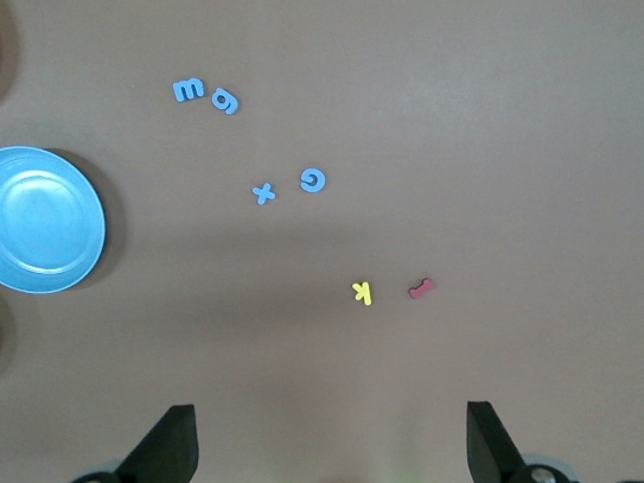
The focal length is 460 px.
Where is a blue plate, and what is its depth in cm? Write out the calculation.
Pixel: (33, 220)
Edges: (43, 150), (43, 293)
Size in pixels = 293 - 150 = 143 px
True size ~ 19.5 cm
Distance from the camera = focal length * true size / size in pixels = 460 * 19.5 / 143 = 62.7 cm
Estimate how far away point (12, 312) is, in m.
0.660
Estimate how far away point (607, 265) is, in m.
0.637
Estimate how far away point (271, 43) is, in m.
0.584
